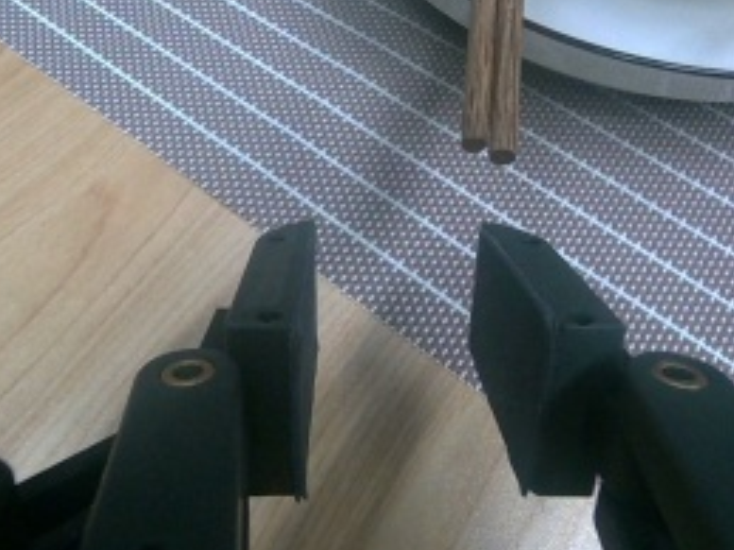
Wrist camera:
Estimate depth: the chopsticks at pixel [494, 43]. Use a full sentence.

The estimated depth of the chopsticks at pixel [494, 43] from the camera is 103 millimeters.

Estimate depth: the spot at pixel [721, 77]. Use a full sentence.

The estimated depth of the spot at pixel [721, 77] from the camera is 125 millimeters.

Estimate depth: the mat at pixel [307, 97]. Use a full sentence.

The estimated depth of the mat at pixel [307, 97] from the camera is 156 millimeters.

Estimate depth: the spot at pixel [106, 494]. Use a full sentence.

The estimated depth of the spot at pixel [106, 494] from the camera is 54 millimeters.

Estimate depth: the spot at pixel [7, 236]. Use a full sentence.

The estimated depth of the spot at pixel [7, 236] from the camera is 134 millimeters.

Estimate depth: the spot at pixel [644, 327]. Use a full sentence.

The estimated depth of the spot at pixel [644, 327] from the camera is 134 millimeters.

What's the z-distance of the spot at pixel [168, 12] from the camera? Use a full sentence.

Relative to the camera, the spot at pixel [168, 12] sits at a depth of 167 millimeters.

